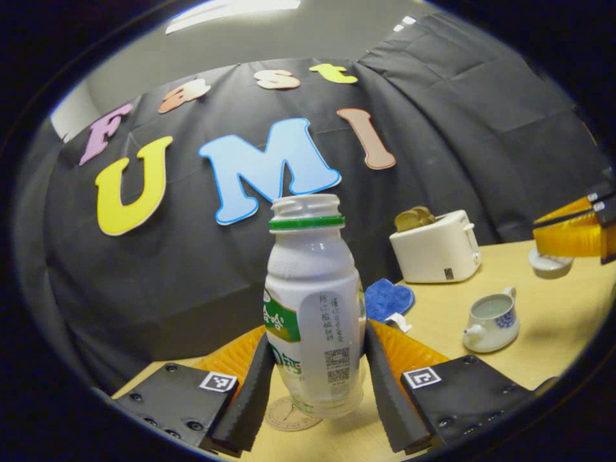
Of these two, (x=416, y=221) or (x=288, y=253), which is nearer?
(x=288, y=253)

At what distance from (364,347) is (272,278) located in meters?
0.074

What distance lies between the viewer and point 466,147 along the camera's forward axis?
1.889 feet

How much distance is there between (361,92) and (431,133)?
38.8 centimetres

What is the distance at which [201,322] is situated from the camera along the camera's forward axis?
1.502ft

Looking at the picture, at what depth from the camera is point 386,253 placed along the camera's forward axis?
61.0 cm

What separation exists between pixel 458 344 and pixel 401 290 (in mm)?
224

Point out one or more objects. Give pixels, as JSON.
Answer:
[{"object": "coaster", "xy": [291, 415]}]

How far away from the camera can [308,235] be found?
0.091 meters

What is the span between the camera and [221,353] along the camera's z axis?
86 millimetres

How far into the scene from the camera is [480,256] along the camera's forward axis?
359 mm

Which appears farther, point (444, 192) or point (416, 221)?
point (444, 192)

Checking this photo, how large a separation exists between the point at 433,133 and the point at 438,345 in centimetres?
80.9

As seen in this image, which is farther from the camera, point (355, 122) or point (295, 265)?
point (355, 122)

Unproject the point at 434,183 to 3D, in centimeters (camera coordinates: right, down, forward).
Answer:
(44.1, -19.3, 60.5)

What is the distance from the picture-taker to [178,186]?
50.3cm

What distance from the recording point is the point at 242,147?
56.8 centimetres

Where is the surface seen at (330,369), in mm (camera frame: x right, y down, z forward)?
(11, 82, 84)
